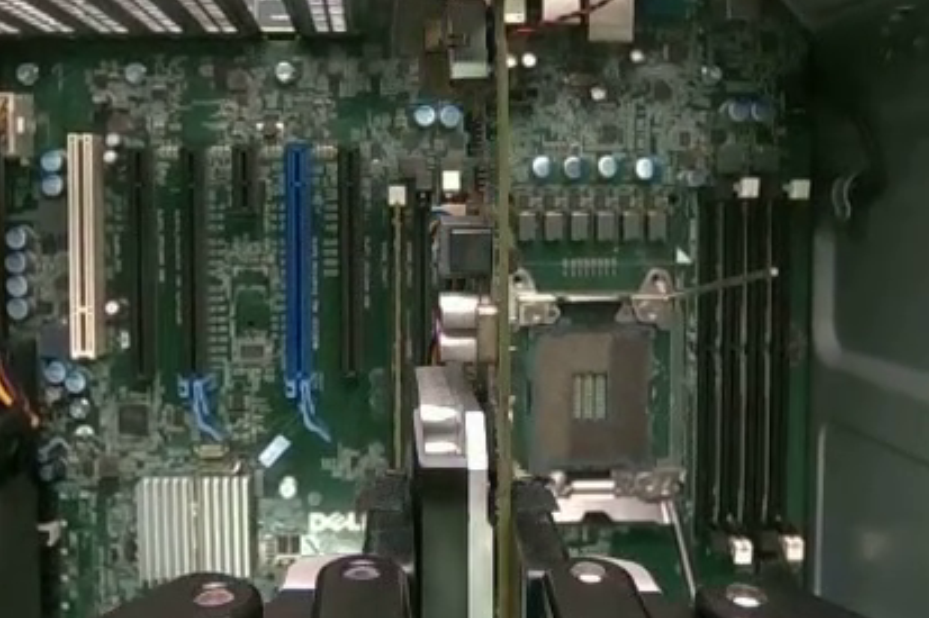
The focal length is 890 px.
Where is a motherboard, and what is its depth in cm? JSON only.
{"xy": [253, 234], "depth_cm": 34.9}
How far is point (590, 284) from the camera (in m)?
0.355
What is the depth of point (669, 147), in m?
0.355
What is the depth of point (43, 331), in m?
0.345
